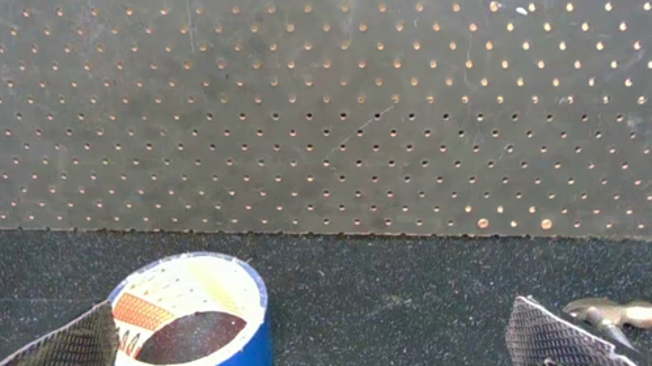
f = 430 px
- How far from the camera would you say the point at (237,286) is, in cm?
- 26.9 centimetres
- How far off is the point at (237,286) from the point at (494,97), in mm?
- 224 millimetres
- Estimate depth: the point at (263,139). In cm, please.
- 33.3 centimetres
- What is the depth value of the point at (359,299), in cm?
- 30.3 centimetres
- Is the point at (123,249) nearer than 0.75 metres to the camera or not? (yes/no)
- yes
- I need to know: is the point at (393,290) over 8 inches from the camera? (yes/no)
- yes
